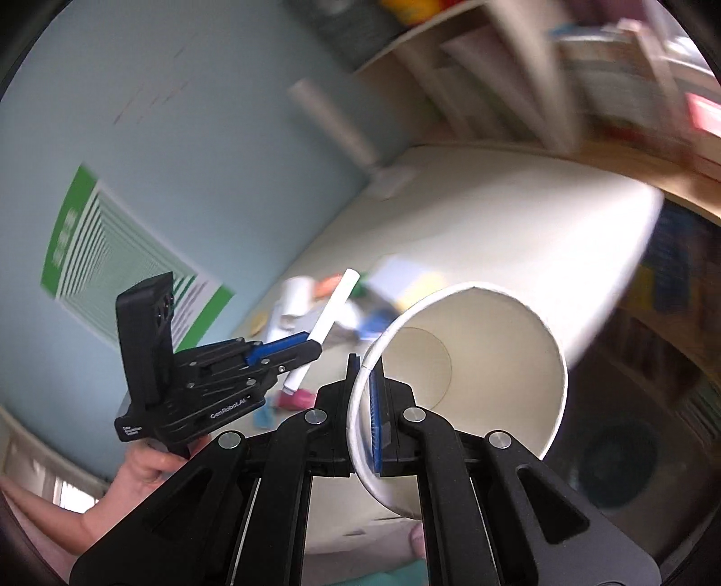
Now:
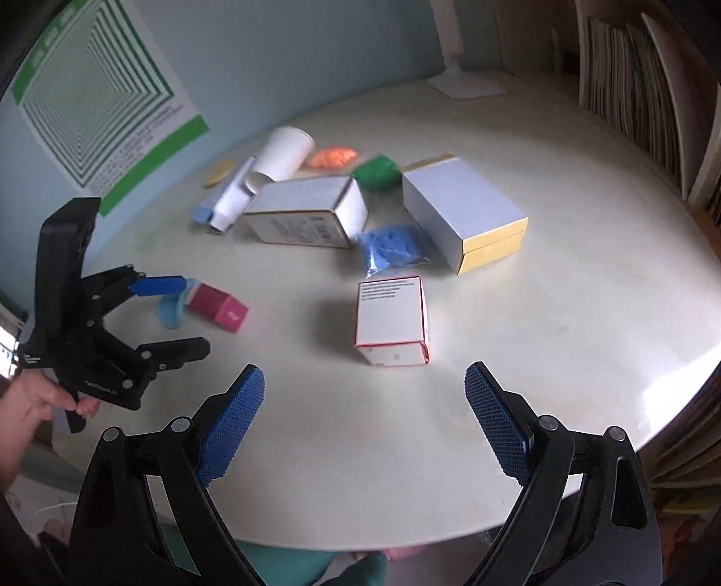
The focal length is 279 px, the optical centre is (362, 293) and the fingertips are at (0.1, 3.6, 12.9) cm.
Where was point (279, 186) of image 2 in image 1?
[305, 318]
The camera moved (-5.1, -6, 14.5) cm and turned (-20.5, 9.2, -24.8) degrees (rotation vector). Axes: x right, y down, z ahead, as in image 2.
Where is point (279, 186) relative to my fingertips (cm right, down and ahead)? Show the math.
Match in image 1: (305, 318)
Lens distortion: too large to triangulate
Estimated depth ≈ 25.3 cm
Right of the camera ≈ -8.2 cm
Down from the camera ≈ -10.6 cm
From the fingertips = (right, down, depth) - fingertips = (-8.2, -10.6, 25.3) - (0.1, 3.6, 12.9) = (-8.3, -14.2, 12.4) cm
Between the fingers? no
